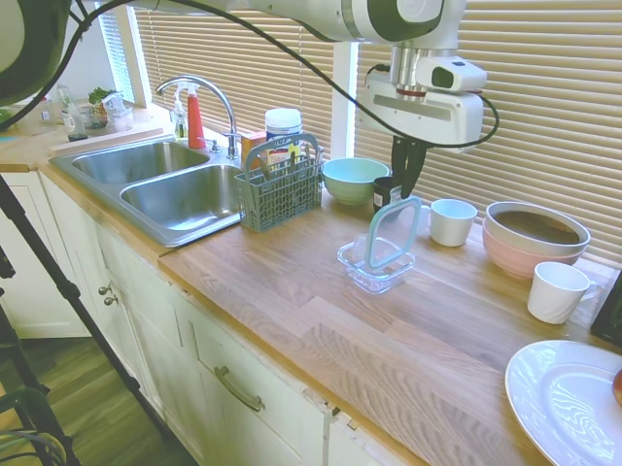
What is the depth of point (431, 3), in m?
0.421
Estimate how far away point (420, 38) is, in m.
0.473
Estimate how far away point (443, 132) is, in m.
0.510
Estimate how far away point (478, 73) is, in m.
0.471
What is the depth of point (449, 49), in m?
0.482
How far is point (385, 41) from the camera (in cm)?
44.1
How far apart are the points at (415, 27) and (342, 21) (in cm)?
8.7
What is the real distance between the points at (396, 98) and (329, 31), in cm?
13.8
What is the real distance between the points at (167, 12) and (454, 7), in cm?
33.7
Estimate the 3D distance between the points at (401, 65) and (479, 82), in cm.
10.0
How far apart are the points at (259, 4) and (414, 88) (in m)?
0.227
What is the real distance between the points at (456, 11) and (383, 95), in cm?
14.7
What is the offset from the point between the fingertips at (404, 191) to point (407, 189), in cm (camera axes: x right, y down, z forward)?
0.1, -0.1, -1.5
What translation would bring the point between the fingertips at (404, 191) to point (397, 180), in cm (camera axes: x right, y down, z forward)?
-1.5, -1.8, -0.9
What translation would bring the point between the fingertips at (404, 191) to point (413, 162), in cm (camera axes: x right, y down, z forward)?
0.2, -3.9, -4.6
